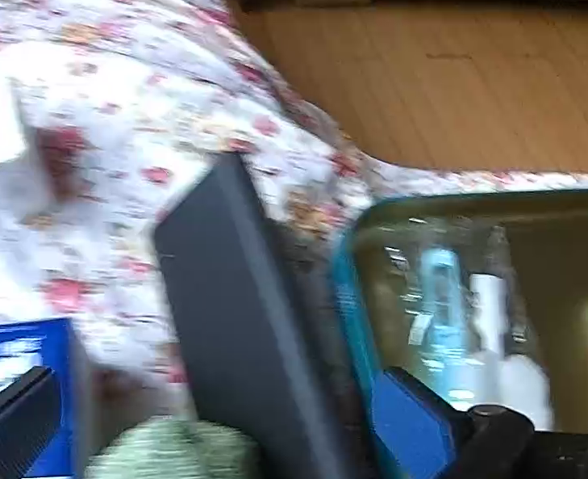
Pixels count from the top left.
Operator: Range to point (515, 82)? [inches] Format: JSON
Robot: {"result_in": 41.0}
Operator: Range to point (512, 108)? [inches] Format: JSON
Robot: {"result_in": 39.3}
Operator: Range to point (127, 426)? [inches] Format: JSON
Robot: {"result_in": 10.0}
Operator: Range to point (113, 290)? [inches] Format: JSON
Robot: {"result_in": 11.4}
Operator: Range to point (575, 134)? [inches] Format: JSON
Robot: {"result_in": 38.9}
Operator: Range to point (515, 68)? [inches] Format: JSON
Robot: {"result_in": 42.0}
